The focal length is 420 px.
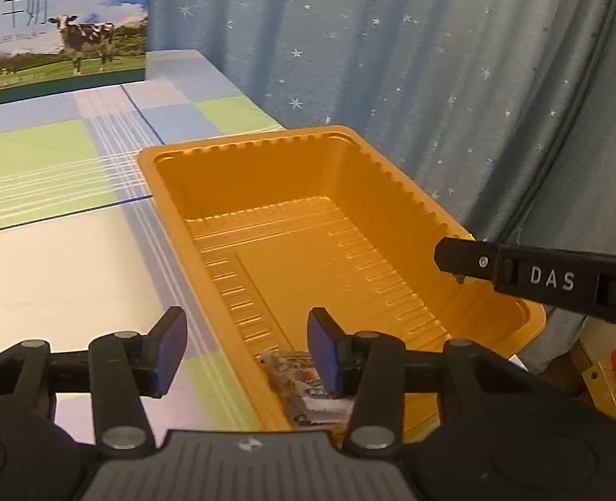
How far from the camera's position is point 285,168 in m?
0.391

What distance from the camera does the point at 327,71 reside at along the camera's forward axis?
828 millimetres

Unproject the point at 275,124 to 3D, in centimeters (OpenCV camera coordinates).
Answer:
(-4.0, -15.9, 52.2)

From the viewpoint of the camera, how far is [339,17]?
0.752 metres

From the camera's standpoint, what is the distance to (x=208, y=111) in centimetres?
51.4

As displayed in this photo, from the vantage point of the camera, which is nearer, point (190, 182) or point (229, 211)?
point (190, 182)

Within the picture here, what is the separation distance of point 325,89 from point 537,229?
75.1cm

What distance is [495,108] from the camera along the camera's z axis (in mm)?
949

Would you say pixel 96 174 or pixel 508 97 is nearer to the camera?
pixel 96 174

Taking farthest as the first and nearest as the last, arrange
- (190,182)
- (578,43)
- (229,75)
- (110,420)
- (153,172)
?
(578,43) > (229,75) > (190,182) > (153,172) > (110,420)

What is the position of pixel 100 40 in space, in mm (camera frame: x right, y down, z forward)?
(-271, -279, 465)

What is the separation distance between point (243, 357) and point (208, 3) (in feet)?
2.308

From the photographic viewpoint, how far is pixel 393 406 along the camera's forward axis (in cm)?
7.3

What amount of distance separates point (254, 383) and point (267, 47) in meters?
0.738

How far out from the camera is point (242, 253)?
0.347 metres

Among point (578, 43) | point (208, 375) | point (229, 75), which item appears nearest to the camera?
point (208, 375)

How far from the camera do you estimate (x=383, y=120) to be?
1.046m

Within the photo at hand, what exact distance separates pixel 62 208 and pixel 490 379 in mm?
362

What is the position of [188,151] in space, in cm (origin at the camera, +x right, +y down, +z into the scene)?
(-9.6, -8.0, 32.9)

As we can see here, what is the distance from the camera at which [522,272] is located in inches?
5.80

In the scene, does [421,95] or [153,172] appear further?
[421,95]

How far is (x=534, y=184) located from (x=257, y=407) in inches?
49.48
